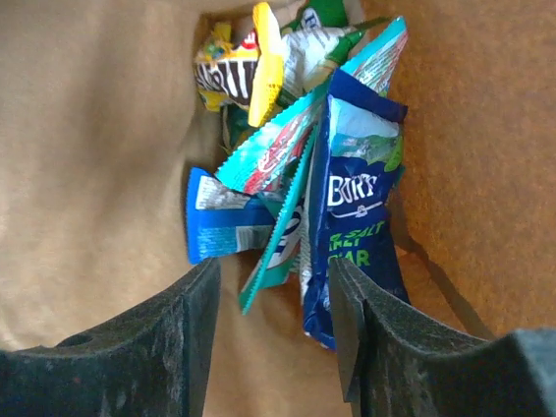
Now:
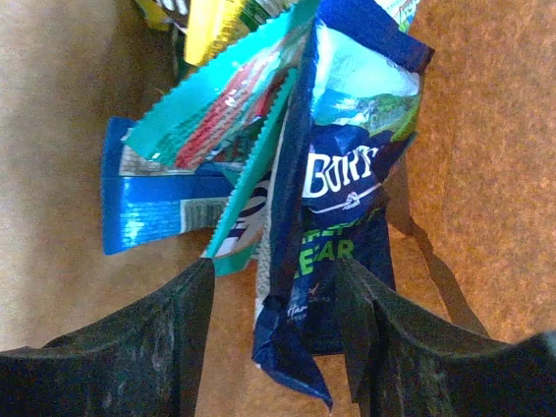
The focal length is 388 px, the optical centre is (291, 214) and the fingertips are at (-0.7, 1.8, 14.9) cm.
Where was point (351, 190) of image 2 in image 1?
[360, 203]
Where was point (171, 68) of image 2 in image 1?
[222, 139]
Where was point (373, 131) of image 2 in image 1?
[370, 161]
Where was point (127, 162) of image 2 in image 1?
[201, 200]
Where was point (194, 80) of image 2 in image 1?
[252, 138]
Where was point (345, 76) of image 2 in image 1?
[347, 124]
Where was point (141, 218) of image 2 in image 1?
[211, 239]
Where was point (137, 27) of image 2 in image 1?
[201, 109]
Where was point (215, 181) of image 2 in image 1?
[259, 213]
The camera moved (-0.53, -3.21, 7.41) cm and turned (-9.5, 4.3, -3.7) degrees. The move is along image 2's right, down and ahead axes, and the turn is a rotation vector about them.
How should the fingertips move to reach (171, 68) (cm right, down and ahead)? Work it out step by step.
In image 1: (222, 139)
Lens distortion: small
Without the rotation = (222, 139) rotated by (9.5, -4.3, 3.7) degrees = (195, 62)
Shift in x = 195 - 171 = 24 px
Pixels from centre = 195 - 291 = -96 px
Depth = (focal length · move right - pixels from centre · move ahead) / shift = (388 · (-0.53) - (-96) · 7.41) / 24 = (-205.64 - (-711.36)) / 24 = 505.72 / 24 = 21.1 cm
Right of the camera = (x - centre x) · depth / focal length = (171 - 291) · 21.1 / 388 = -6.5 cm
Down from the camera = (y - centre y) · depth / focal length = (68 - 214) · 21.1 / 388 = -7.9 cm
Offset = (right, down, depth) - fingertips = (-6.5, -7.9, 21.1) - (-0.7, 1.8, 14.9) = (-5.8, -9.7, 6.2) cm
Would closing now pinch that exact spot? no
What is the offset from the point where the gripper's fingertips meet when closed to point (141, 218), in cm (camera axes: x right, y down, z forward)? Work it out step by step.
In image 1: (211, 239)
Lens distortion: small
Without the rotation = (211, 239) rotated by (9.5, -4.3, 3.7) degrees = (180, 168)
Shift in y = 168 - 218 = -50 px
Pixels from centre = 168 - 214 = -46 px
Depth = (focal length · move down - pixels from centre · move ahead) / shift = (388 · (-3.21) - (-46) · 7.41) / (-50) = (-1245.48 - (-340.86)) / (-50) = -904.62 / (-50) = 18.1 cm
Right of the camera = (x - centre x) · depth / focal length = (141 - 291) · 18.1 / 388 = -7.0 cm
Down from the camera = (y - centre y) · depth / focal length = (218 - 214) · 18.1 / 388 = 0.2 cm
Offset = (right, down, depth) - fingertips = (-7.0, 0.2, 18.1) - (-0.7, 1.8, 14.9) = (-6.3, -1.6, 3.2) cm
Would closing now pinch that exact spot? no
